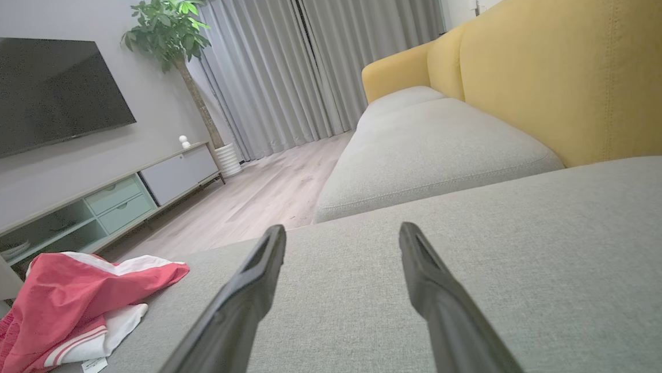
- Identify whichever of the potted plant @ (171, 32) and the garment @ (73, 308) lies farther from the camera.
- That would be the potted plant.
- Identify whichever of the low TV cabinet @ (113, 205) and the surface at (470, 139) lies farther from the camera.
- That would be the low TV cabinet @ (113, 205).
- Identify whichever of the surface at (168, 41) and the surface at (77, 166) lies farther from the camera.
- That would be the surface at (168, 41).
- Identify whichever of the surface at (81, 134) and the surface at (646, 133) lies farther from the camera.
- That would be the surface at (81, 134).
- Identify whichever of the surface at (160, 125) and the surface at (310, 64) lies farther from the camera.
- That would be the surface at (310, 64).
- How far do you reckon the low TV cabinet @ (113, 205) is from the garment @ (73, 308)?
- It comes to 6.7 feet.
